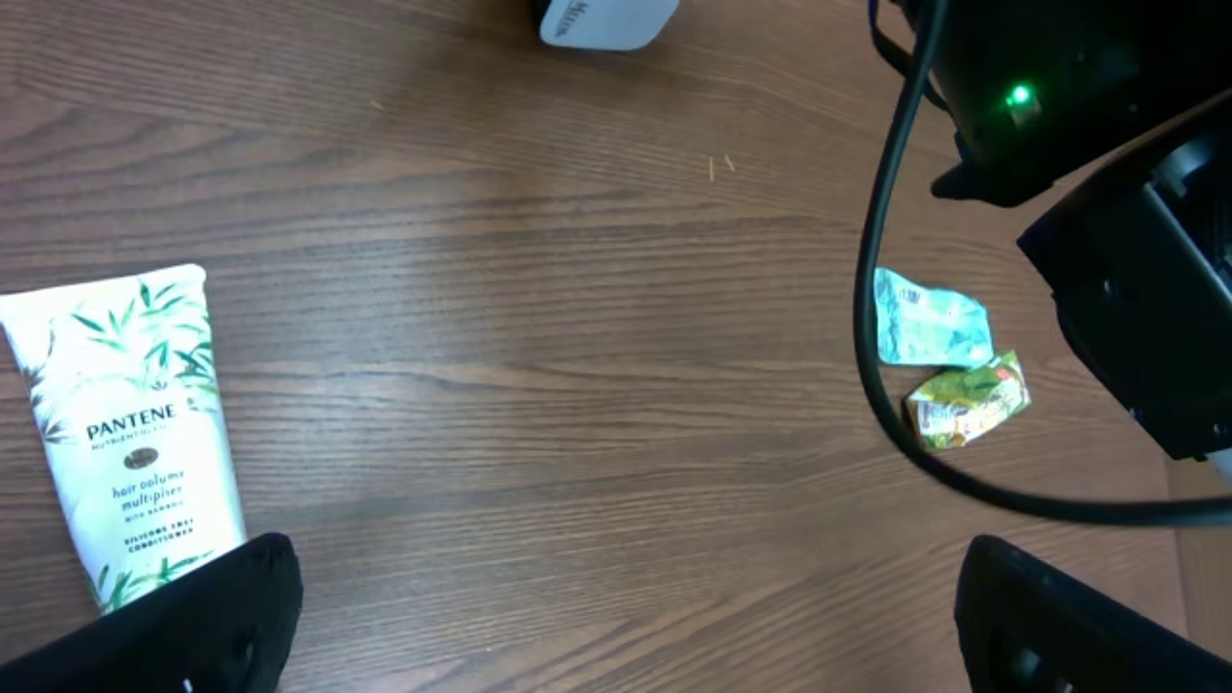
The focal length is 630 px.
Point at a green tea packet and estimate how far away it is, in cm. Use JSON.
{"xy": [969, 401], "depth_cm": 53.2}
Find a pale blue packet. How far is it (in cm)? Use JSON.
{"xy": [934, 333], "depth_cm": 54.4}
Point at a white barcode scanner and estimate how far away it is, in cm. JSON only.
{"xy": [618, 29], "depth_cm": 40.9}
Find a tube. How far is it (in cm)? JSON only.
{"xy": [108, 337], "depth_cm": 26.8}
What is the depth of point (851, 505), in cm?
49.9
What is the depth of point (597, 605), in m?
0.385
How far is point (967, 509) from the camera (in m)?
0.569
